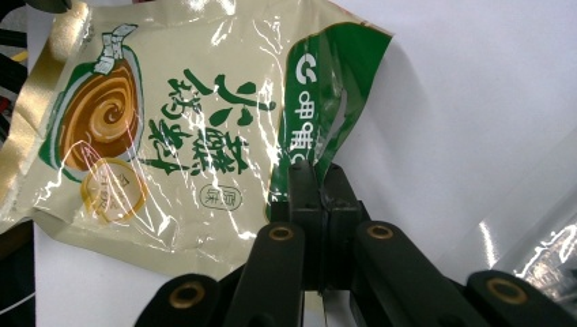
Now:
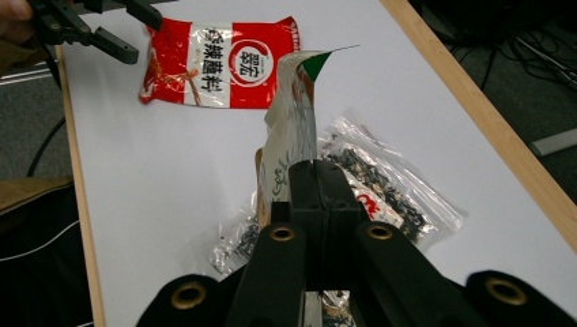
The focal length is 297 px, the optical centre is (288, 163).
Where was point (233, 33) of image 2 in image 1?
out of view
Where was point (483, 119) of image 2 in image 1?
out of view
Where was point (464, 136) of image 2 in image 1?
out of view
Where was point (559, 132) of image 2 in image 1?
out of view
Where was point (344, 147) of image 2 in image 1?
out of view
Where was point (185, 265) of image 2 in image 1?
out of view
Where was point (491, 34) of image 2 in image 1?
out of view
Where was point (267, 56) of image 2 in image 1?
out of view
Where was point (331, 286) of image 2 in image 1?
on the gripper
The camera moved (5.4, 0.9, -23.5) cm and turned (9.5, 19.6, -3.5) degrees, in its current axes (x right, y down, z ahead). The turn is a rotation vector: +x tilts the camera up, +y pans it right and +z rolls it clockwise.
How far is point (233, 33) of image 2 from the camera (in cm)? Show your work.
In image 1: out of view, so can't triangulate
Depth ≈ 43.9 cm
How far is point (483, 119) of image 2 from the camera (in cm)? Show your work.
In image 1: out of view, so can't triangulate
Depth ≈ 44.6 cm
